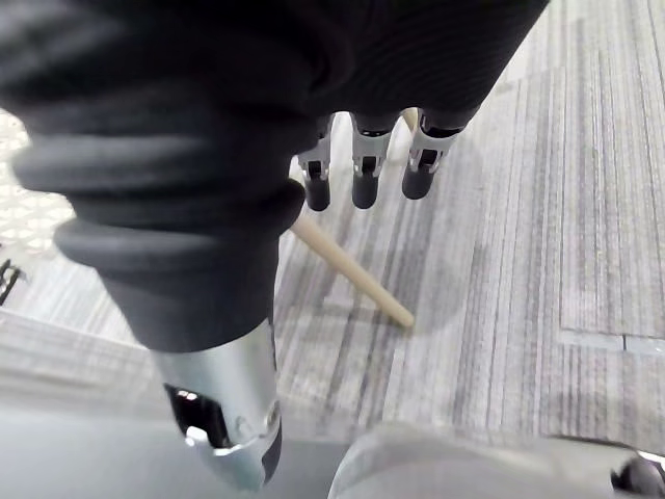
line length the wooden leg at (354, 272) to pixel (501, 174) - 0.33 m
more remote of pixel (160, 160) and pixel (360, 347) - pixel (360, 347)
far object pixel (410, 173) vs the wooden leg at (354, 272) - the wooden leg at (354, 272)
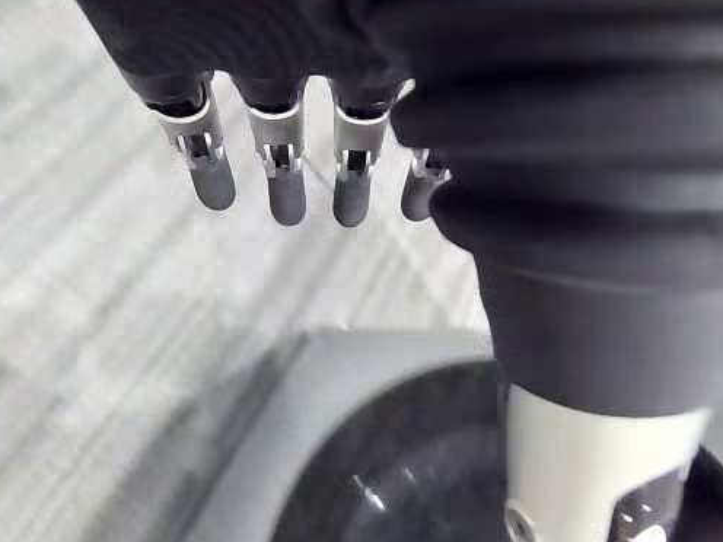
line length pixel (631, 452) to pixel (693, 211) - 0.04 m
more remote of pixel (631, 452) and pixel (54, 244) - pixel (54, 244)
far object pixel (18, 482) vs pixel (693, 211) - pixel (18, 482)
